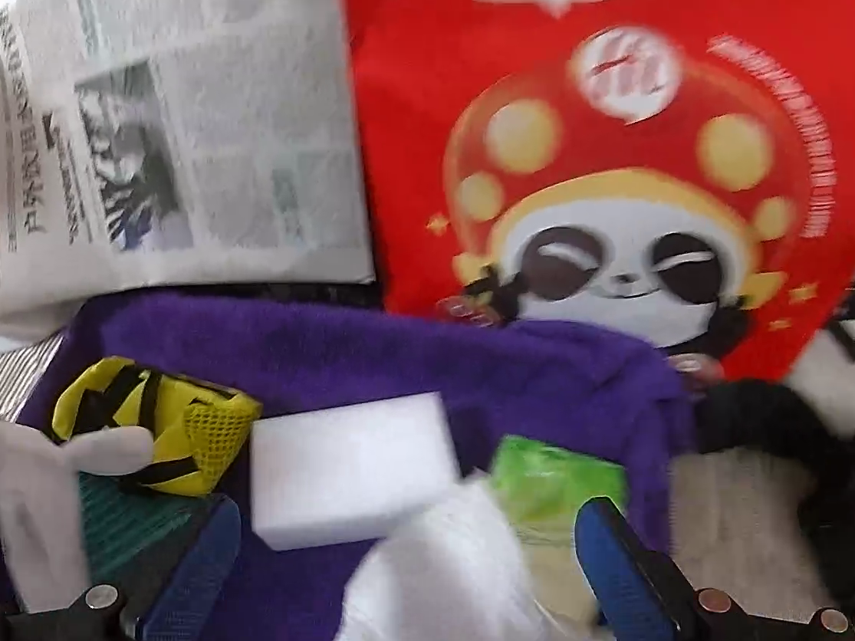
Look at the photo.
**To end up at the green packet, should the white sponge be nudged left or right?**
Right

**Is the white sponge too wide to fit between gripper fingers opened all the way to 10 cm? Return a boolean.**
False

